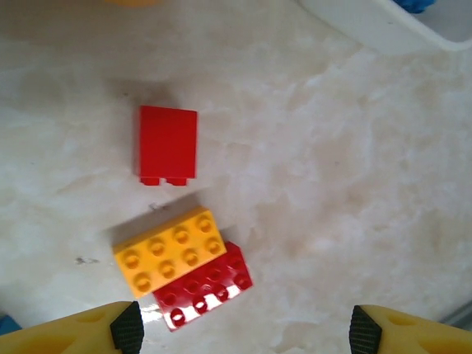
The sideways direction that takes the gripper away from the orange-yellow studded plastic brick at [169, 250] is right.
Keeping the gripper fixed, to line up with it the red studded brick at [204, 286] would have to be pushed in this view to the right.
